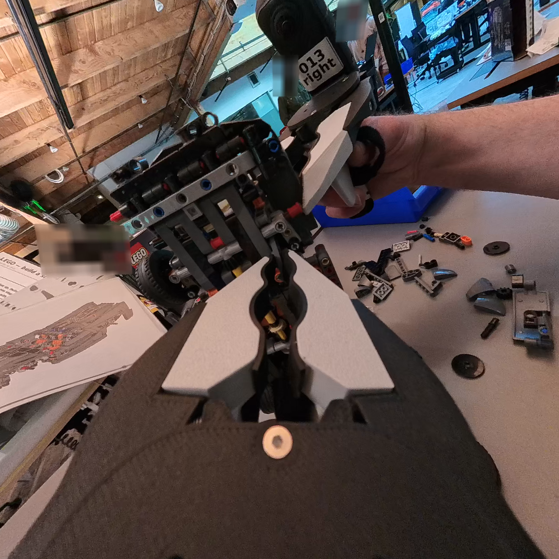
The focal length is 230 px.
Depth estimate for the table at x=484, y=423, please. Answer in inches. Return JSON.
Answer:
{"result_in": 7.3}
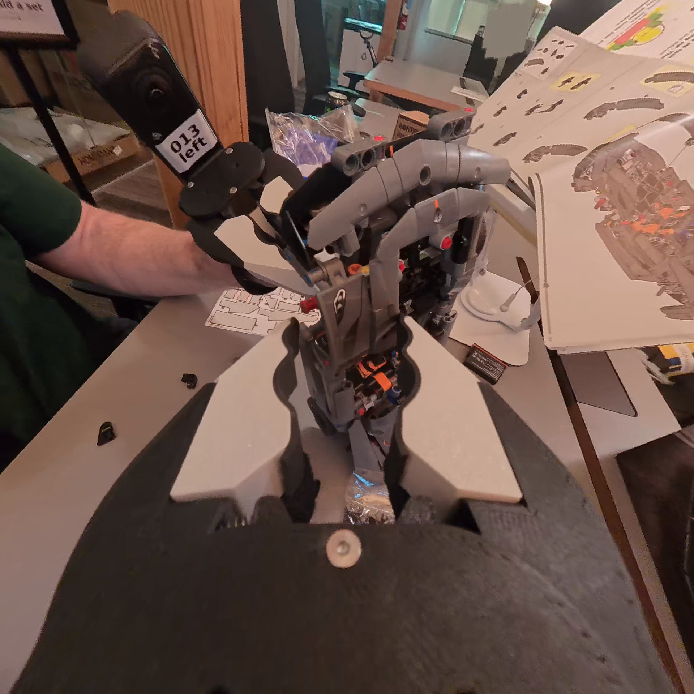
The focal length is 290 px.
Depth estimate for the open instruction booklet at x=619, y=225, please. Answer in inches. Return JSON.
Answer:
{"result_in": 11.4}
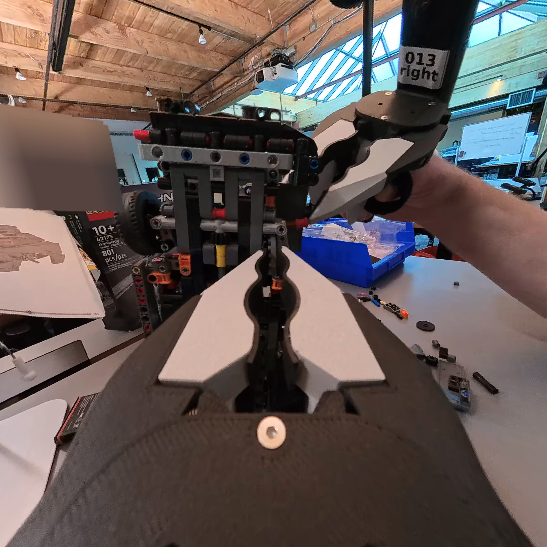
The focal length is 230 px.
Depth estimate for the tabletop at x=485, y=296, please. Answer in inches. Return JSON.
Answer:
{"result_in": 16.0}
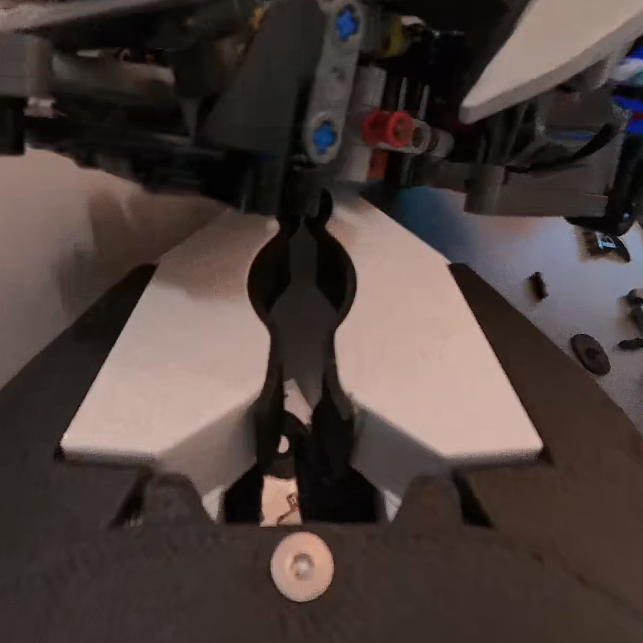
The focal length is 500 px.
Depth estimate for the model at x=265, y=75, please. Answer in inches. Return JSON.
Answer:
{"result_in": 2.9}
